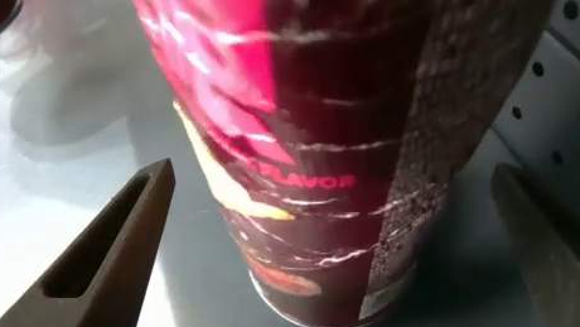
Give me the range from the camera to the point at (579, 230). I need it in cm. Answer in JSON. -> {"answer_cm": 8.7}
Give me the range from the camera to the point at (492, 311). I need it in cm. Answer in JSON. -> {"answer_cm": 14.8}
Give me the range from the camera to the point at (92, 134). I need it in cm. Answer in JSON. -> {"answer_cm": 22.0}
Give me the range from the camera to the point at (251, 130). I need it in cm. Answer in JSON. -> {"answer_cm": 5.5}
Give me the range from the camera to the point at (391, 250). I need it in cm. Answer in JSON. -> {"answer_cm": 8.6}
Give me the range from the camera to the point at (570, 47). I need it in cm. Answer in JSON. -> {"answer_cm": 13.1}
